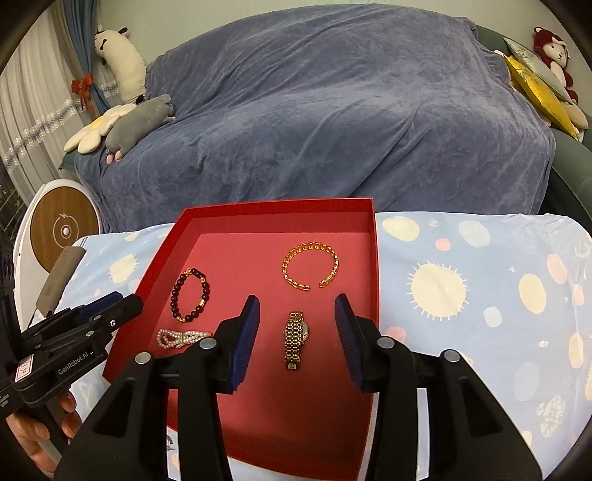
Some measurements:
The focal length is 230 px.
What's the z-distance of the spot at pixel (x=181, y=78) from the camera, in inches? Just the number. 38.4
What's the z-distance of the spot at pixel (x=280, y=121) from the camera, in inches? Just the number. 24.4
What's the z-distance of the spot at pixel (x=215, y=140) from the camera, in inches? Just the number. 26.3
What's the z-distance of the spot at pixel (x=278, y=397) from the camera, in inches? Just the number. 6.2
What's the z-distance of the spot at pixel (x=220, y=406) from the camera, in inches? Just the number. 6.1
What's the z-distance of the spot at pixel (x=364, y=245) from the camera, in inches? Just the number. 9.5
